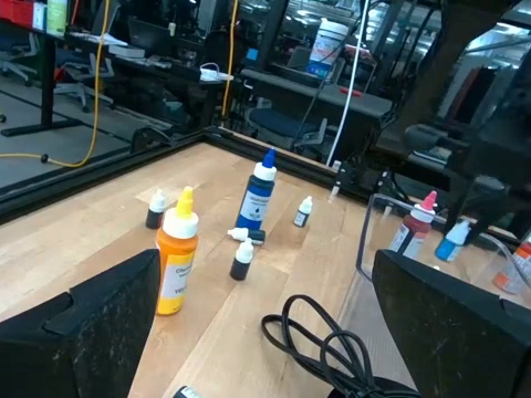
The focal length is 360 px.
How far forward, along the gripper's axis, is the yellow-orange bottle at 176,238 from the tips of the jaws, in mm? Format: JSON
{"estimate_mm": 169}
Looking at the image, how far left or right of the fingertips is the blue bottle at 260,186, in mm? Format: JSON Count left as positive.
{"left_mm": -31}
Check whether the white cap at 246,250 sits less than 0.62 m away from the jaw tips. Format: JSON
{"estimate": true}
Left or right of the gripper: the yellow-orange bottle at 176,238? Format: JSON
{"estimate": "left"}
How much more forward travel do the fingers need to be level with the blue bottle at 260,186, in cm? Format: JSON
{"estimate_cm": 32.9}
